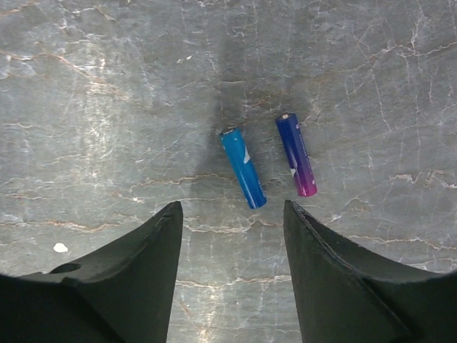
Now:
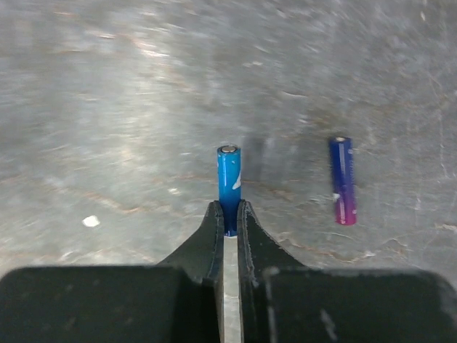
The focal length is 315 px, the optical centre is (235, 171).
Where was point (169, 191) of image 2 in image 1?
[132, 201]
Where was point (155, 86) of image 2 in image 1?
[91, 100]
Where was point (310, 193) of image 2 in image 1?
[269, 173]
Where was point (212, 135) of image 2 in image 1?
[161, 137]
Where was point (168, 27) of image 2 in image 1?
[89, 38]
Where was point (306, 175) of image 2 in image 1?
[261, 157]
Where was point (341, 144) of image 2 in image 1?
[289, 120]
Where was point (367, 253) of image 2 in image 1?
[334, 216]
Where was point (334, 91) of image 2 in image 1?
[270, 70]
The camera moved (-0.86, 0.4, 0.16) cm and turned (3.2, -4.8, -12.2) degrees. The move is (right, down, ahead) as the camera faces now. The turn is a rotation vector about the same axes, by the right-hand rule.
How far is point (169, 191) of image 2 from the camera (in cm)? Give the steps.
In image 1: (132, 201)
Lens distortion: small
Corrected for the turn = (132, 201) rotated by (-3.2, 4.8, 12.2) degrees = (154, 198)
Parallax in x = 154 − 169 = -15 px
Pixels from centre = 154 − 235 = -81 px
Depth = (focal length × move right − pixels from centre × move ahead) / parallax = (315 × (-0.86) − (-81) × 0.16) / (-15) = (-270.9 − (-12.96)) / (-15) = -257.94 / (-15) = 17.2 cm
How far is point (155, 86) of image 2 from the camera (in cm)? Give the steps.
In image 1: (91, 100)
Lens distortion: small
Corrected for the turn = (91, 100) rotated by (-3.2, 4.8, 12.2) degrees = (139, 95)
Parallax in x = 139 − 155 = -16 px
Pixels from centre = 139 − 235 = -96 px
Depth = (focal length × move right − pixels from centre × move ahead) / parallax = (315 × (-0.86) − (-96) × 0.16) / (-16) = (-270.9 − (-15.36)) / (-16) = -255.54 / (-16) = 16.0 cm
